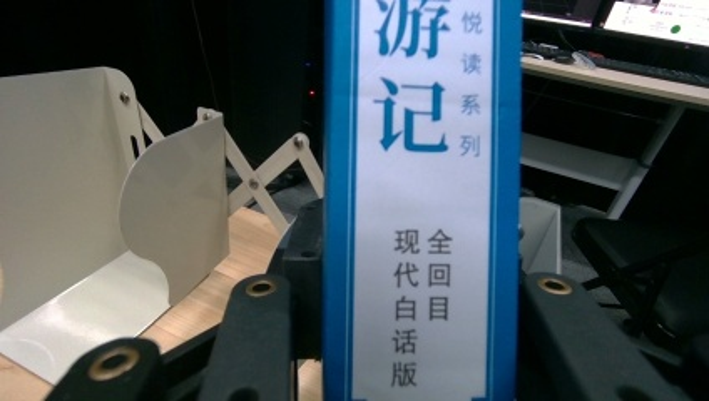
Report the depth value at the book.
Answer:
2.4 inches.
